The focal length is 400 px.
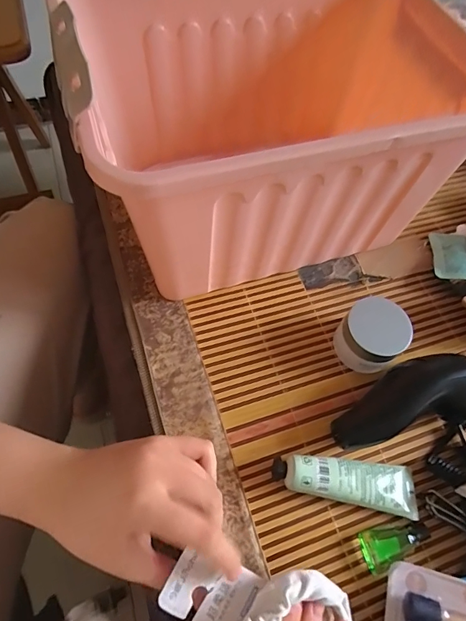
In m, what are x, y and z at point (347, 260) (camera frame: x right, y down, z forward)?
(0.115, -0.050, 0.399)

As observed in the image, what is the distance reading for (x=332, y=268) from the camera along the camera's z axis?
0.394m

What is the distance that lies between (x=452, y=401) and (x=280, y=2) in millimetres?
359

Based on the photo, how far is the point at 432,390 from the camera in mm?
295

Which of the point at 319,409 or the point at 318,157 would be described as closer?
the point at 318,157

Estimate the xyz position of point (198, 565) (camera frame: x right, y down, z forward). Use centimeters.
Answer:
(-2.2, 16.3, 26.1)

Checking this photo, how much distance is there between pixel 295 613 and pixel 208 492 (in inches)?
3.51

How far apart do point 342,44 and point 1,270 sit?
1.298 ft

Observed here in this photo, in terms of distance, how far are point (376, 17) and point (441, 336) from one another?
298 mm

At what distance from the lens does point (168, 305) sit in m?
0.366

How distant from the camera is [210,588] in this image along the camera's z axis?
0.851 ft

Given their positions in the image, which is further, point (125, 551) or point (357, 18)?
point (357, 18)

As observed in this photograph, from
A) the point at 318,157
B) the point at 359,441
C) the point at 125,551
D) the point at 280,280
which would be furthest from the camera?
the point at 280,280

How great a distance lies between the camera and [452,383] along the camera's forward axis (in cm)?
29.8

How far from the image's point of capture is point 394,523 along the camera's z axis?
0.301 m

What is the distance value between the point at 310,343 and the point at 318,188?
143 millimetres

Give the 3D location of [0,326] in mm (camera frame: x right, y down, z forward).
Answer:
(-220, 14, 391)

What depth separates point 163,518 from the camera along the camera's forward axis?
235 mm

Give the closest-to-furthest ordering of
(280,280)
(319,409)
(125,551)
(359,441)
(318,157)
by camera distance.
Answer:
1. (318,157)
2. (125,551)
3. (359,441)
4. (319,409)
5. (280,280)

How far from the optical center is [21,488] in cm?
27.1

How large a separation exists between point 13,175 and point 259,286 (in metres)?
1.012

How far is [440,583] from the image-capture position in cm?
27.3

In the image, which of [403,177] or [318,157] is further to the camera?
[403,177]
